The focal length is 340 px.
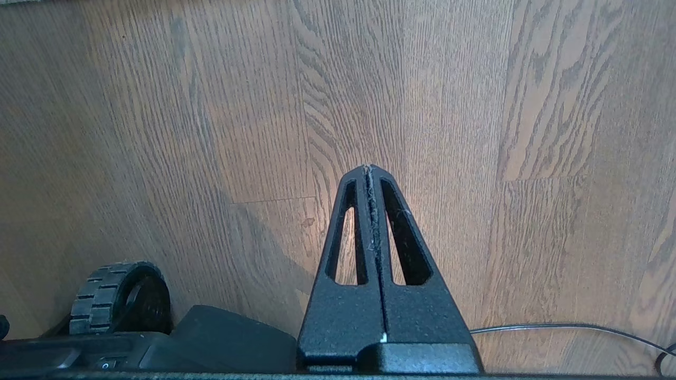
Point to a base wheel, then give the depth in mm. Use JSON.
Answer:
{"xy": [114, 296], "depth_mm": 425}

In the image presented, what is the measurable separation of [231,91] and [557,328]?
0.633 meters

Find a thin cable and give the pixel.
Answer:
(571, 325)

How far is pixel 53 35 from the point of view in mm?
395

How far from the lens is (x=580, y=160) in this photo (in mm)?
449

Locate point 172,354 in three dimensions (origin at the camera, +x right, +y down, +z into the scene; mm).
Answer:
(-178, 174, 362)

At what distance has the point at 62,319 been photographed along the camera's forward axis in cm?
57.5

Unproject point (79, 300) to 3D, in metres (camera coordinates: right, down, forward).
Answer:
(-0.324, 0.134, 0.422)

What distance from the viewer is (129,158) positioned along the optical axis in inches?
18.02

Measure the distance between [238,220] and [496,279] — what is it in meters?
0.402

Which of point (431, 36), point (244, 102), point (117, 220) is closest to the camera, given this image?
point (431, 36)

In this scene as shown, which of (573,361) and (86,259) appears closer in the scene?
(86,259)

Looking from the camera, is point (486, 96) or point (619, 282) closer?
point (486, 96)

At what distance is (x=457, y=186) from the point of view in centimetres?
46.2

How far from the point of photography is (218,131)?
0.440 metres

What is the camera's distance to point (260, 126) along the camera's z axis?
43.7cm

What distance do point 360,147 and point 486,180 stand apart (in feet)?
0.584

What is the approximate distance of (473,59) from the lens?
399mm

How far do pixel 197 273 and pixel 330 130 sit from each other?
12.27 inches
